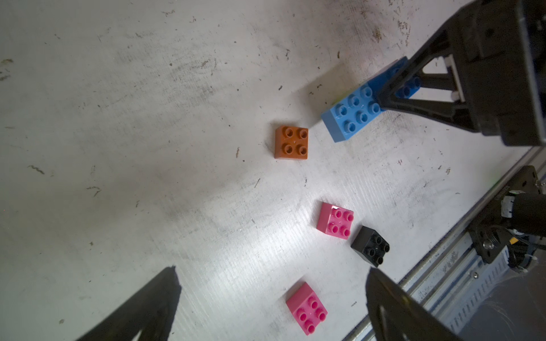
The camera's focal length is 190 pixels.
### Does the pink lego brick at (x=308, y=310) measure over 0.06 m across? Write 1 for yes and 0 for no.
0

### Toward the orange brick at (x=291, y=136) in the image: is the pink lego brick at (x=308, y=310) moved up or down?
up

